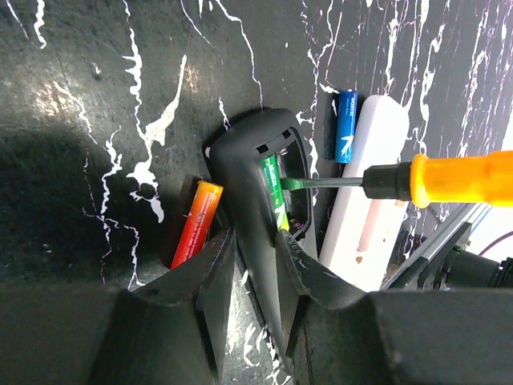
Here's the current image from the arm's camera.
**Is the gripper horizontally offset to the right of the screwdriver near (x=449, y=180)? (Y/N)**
N

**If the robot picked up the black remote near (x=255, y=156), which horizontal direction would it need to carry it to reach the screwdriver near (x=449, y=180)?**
Right

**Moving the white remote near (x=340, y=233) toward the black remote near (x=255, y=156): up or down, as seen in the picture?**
Up

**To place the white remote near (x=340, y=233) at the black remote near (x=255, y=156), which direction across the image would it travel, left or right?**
Left

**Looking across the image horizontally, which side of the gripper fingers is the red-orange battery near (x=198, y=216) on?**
Left

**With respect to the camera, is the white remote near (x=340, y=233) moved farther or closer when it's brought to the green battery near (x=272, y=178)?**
Closer

